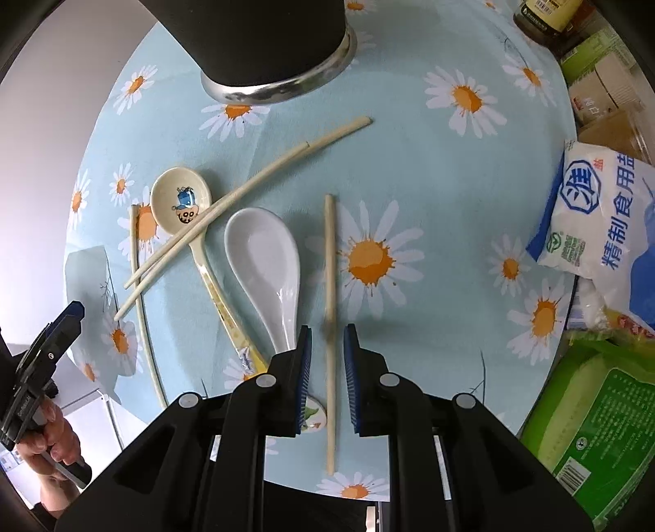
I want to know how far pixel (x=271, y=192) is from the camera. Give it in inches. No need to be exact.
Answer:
The distance between the lens and pixel (x=271, y=192) is 5 inches.
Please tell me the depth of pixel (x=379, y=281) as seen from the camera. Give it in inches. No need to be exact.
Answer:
The depth of pixel (x=379, y=281) is 5 inches.
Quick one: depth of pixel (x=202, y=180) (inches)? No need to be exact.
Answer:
The z-distance from the camera to pixel (x=202, y=180) is 5 inches.
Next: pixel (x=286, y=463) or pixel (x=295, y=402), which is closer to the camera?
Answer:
Comparing pixel (x=286, y=463) and pixel (x=295, y=402), the smaller distance from the camera belongs to pixel (x=295, y=402).
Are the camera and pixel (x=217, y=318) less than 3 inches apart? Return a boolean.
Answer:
False
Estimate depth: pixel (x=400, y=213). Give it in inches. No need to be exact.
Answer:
From where the picture was taken, pixel (x=400, y=213) is about 5 inches away.
